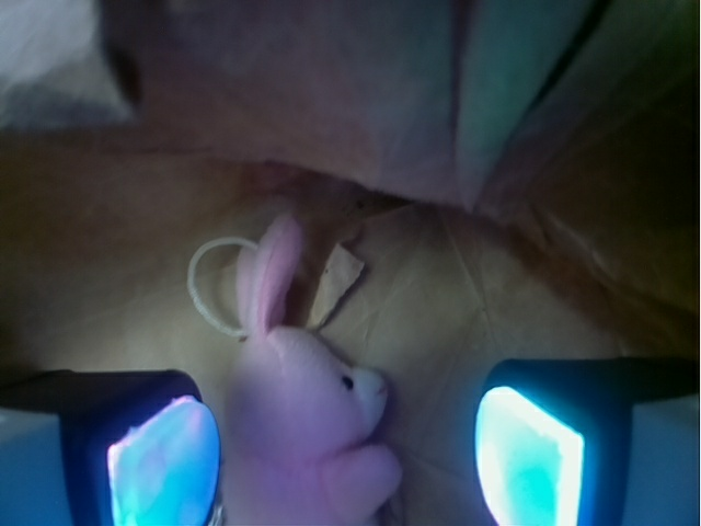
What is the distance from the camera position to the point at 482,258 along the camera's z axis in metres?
0.111

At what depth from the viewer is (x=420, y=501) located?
10.8 centimetres

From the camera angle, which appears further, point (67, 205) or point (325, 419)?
point (67, 205)

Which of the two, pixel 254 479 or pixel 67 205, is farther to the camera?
pixel 67 205

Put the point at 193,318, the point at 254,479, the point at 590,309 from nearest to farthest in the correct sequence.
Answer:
the point at 254,479
the point at 590,309
the point at 193,318

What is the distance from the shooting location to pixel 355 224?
0.387 ft

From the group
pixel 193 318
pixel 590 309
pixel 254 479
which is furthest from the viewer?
pixel 193 318

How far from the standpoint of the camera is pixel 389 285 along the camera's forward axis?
11.6 cm

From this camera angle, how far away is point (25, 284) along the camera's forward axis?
117 millimetres

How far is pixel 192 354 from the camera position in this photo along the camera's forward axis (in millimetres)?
118

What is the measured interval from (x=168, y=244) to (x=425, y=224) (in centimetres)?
8.6

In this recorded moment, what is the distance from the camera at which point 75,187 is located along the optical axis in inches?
4.01

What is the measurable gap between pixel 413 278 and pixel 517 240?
3.3cm

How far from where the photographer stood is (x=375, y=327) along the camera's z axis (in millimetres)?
115

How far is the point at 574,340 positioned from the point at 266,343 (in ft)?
0.292

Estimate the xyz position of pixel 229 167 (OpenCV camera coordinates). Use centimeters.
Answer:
(-3.3, -3.2, 11.3)

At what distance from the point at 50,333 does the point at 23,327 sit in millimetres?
12

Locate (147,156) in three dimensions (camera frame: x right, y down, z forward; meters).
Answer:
(-0.054, -0.033, 0.103)

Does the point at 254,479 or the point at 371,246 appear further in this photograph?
the point at 371,246

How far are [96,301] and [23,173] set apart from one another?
1.88 inches

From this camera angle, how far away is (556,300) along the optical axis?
0.103m

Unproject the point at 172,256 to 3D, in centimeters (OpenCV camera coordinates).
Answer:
(-5.5, -0.4, 12.2)

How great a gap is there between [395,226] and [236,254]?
0.053 m
